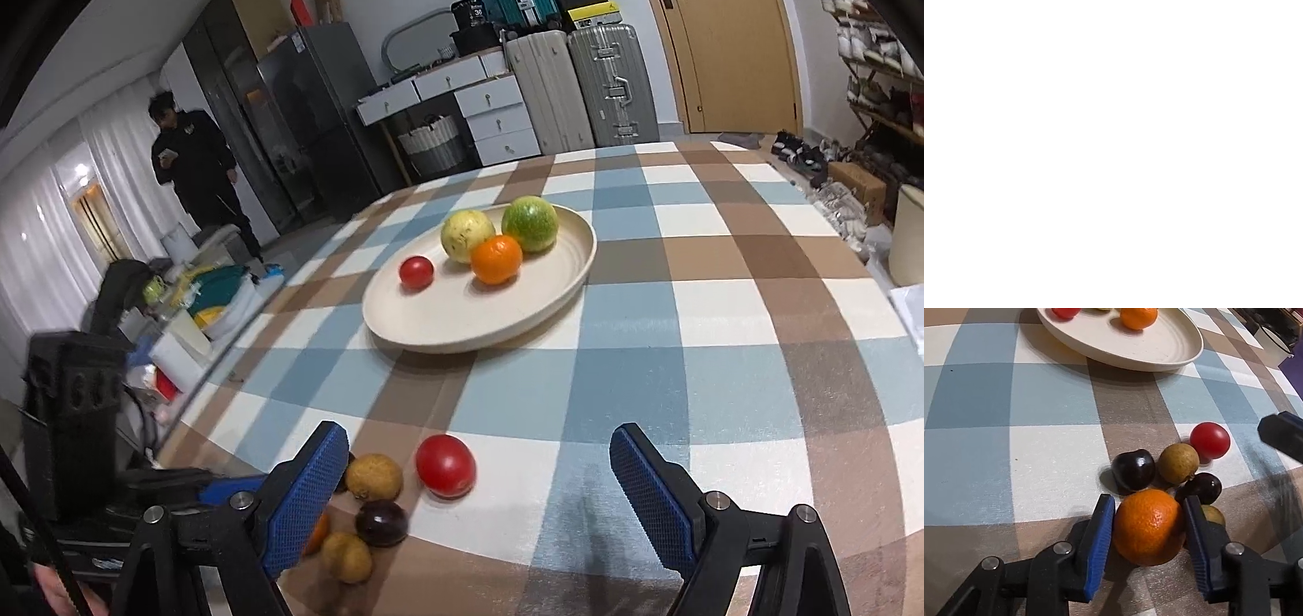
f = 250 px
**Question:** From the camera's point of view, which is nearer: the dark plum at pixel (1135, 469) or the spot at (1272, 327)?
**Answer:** dark plum at pixel (1135, 469)

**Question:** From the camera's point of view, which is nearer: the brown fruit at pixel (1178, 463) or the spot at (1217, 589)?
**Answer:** spot at (1217, 589)

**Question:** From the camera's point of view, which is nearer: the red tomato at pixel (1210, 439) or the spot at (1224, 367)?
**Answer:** red tomato at pixel (1210, 439)

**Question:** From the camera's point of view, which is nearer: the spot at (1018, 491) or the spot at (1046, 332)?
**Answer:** spot at (1018, 491)

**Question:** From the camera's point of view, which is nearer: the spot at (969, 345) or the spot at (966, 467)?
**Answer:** spot at (966, 467)

